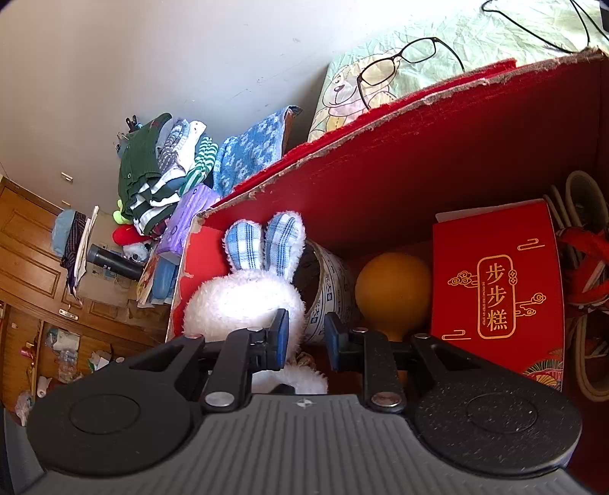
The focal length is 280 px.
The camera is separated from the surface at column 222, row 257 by 22.8 centimeters.
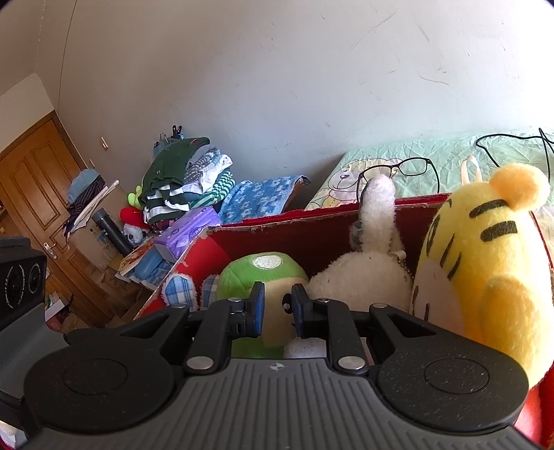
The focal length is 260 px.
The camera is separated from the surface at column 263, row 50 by 52.9 centimeters.
